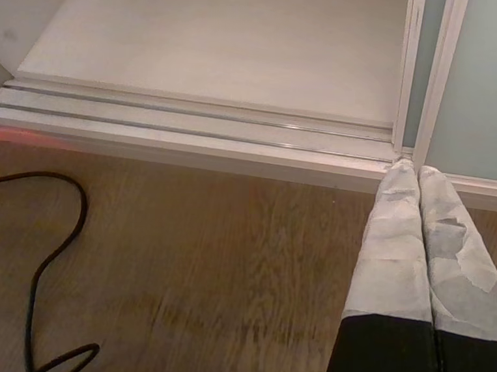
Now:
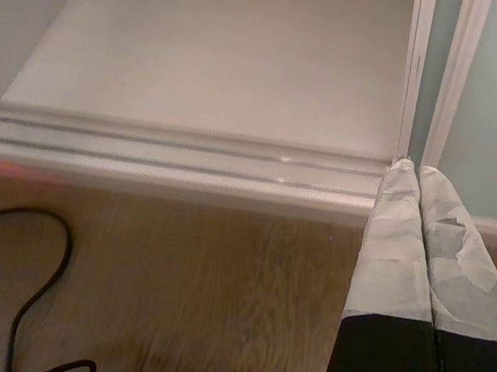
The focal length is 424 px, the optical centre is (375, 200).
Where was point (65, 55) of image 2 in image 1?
[79, 28]
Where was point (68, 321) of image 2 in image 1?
[83, 277]
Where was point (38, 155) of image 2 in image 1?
[54, 121]
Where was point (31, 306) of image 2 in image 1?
[49, 263]
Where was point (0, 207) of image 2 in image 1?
[18, 172]
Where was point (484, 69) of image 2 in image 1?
[477, 16]
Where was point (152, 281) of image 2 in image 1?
[163, 241]
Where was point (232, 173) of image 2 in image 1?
[240, 138]
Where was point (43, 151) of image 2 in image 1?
[59, 117]
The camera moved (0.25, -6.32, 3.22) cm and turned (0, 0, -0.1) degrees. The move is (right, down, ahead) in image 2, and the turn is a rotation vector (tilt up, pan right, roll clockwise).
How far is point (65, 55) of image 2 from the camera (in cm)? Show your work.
In image 1: (79, 28)
Lens distortion: small
Corrected for the turn = (79, 28) rotated by (0, 0, 0.1) degrees = (79, 27)
Disparity in y = 27 − 55 = -28 px
Pixels from centre = 27 − 200 = -173 px
Depth = (focal length × move down − pixels from centre × move ahead) / disparity = (424 × (-6.32) − (-173) × 3.22) / (-28) = (-2679.68 − (-557.06)) / (-28) = -2122.62 / (-28) = 75.8 cm
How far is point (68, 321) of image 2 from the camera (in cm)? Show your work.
In image 1: (83, 277)
Lens distortion: small
Corrected for the turn = (83, 277) rotated by (0, 0, 0.1) degrees = (83, 276)
Disparity in y = 276 − 321 = -45 px
Pixels from centre = 276 − 200 = 76 px
Depth = (focal length × move down − pixels from centre × move ahead) / disparity = (424 × (-6.32) − 76 × 3.22) / (-45) = (-2679.68 − 244.72) / (-45) = -2924.4 / (-45) = 65.0 cm
